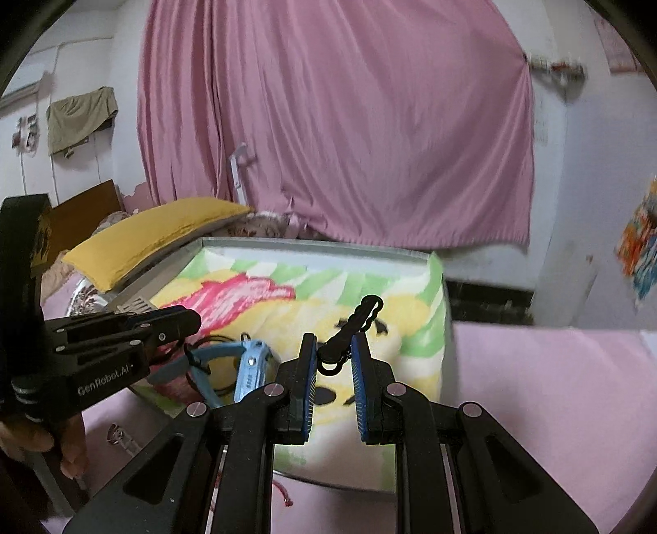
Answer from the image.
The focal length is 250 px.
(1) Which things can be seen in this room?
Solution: There is a curtain, a pillow, a bed, a tray with a colourful picture, a light blue device with a strap, a black wavy item, a hanging cloth and black gripper jaws.
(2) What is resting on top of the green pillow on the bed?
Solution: The pillow is yellow, not green.
(3) Taking point (182, 271) as the reference, how far behind it is point (446, 174) in depth? A rough figure will do.
Solution: 67 centimetres
(4) For this image, determine the depth of the black wavy hair clip at (356, 325). A rough figure will do.
Solution: 14 centimetres
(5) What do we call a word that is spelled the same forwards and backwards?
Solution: A word that reads the same in both directions is called a palindrome.
(6) From the camera's point of view, is point (362, 490) or point (462, 191) farther away?
Solution: point (462, 191)
(7) Depth comparison between the spot at (251, 366) and point (198, 210): which is farther?
Solution: point (198, 210)
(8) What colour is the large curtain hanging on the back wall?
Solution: Pink
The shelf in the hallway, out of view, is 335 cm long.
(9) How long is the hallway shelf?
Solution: 335 cm
